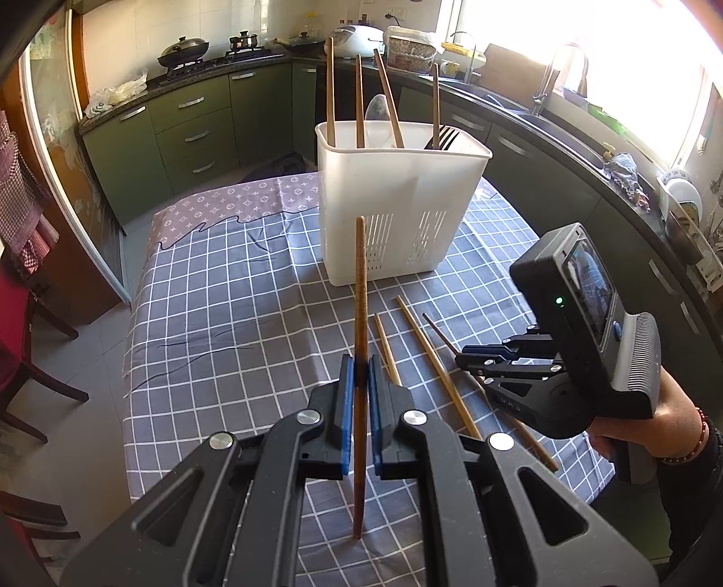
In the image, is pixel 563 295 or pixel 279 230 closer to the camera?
pixel 563 295

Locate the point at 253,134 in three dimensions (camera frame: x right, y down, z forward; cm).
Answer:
(-66.2, -101.3, 144.0)

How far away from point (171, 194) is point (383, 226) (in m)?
1.715

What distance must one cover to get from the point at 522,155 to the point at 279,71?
1.428 meters

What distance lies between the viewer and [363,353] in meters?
0.119

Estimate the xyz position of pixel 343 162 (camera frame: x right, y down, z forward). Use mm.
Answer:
(-11, -90, 173)

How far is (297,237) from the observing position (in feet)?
1.101

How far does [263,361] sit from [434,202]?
8.22 inches

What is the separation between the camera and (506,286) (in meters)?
0.322

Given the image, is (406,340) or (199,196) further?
(199,196)

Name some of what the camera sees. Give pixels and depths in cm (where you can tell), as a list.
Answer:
- tabletop [217, 289]: 28.1 cm
- dark chopstick [360, 294]
- white holder [398, 212]: 22.7 cm

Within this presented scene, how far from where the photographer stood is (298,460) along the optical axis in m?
0.064

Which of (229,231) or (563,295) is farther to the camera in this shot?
(229,231)

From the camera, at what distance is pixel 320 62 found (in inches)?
41.04

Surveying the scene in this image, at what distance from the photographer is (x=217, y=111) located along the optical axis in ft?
3.814

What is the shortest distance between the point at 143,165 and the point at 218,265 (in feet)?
4.807

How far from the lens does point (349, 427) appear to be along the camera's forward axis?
79 millimetres

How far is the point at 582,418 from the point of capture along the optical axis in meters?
0.104
